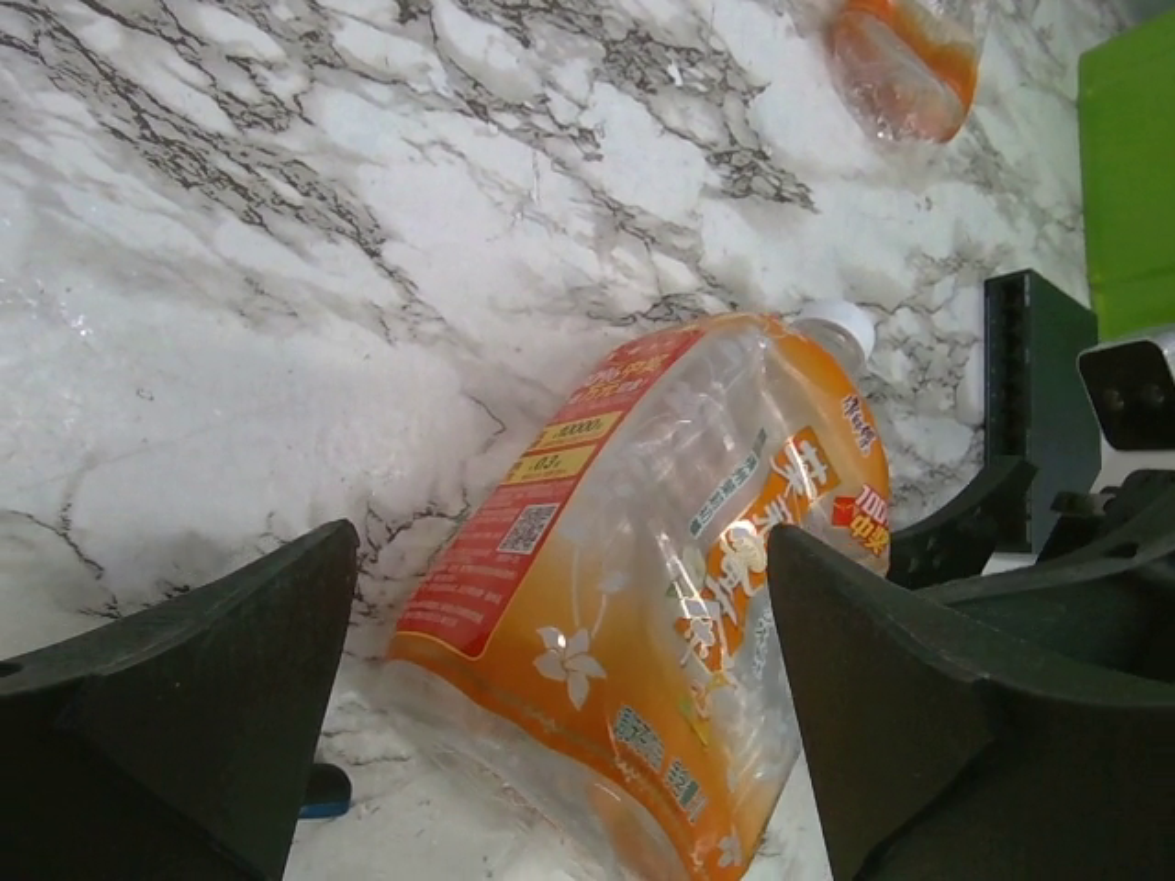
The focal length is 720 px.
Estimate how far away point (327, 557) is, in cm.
13.2
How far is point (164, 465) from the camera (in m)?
0.16
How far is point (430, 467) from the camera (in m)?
0.20
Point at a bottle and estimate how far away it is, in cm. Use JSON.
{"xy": [904, 54], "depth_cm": 32.1}
